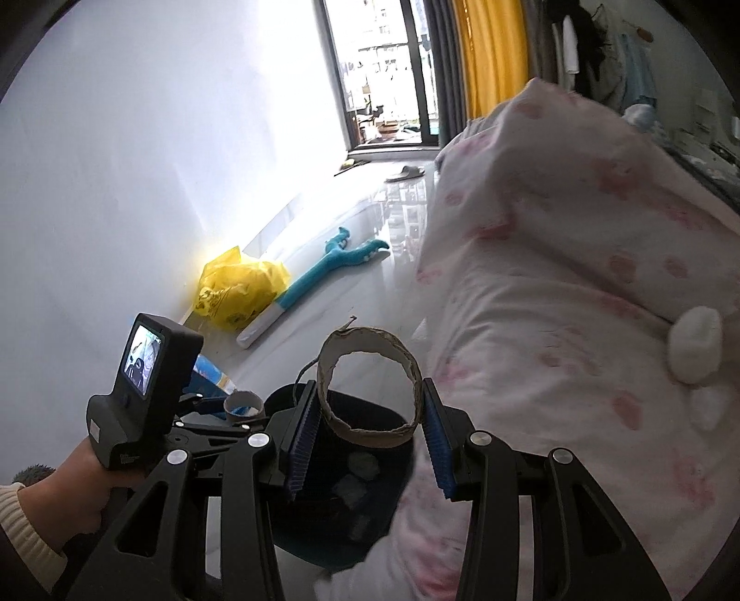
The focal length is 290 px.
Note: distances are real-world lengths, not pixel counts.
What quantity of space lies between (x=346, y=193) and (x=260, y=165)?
0.56 m

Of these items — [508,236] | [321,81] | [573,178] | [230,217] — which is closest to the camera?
[573,178]

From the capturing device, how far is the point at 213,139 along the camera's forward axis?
82.3 cm

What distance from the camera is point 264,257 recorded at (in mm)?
1206

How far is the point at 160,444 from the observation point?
13.6 centimetres

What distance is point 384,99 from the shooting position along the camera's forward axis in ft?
7.48

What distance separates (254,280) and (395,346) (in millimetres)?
842

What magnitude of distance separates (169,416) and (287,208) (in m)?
1.41

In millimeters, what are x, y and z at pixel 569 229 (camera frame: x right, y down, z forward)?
(193, -79, 216)

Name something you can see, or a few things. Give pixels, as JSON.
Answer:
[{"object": "bin", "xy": [296, 397]}]

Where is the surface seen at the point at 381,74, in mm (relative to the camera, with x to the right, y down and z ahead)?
(116, -2315, 2059)

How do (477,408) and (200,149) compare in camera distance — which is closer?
(477,408)

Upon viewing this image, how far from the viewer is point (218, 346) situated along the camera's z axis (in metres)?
0.87

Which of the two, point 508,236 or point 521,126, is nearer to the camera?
point 521,126

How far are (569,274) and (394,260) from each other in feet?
2.68

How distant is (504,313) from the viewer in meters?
0.22

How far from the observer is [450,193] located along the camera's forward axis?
11.58 inches

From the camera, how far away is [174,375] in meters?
0.15
